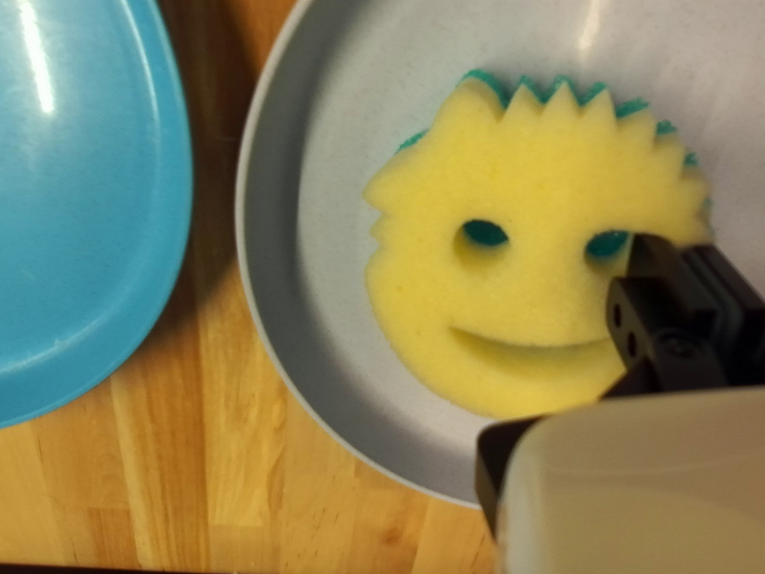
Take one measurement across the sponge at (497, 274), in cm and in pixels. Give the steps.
Physical span ≈ 9.4 cm
Edges: (425, 385), (612, 100)
Span in the image = √((612 - 425)² + (385 - 100)²) = 341 px
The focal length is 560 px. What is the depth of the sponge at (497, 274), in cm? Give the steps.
Depth = focal length × physical span / span in the image = 560 × 9.4 / 341 = 15.4 cm
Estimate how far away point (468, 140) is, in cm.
14.1
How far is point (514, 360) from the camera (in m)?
0.17
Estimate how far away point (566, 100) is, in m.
0.14
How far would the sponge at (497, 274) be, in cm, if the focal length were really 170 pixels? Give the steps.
Depth = focal length × physical span / span in the image = 170 × 9.4 / 341 = 4.7 cm
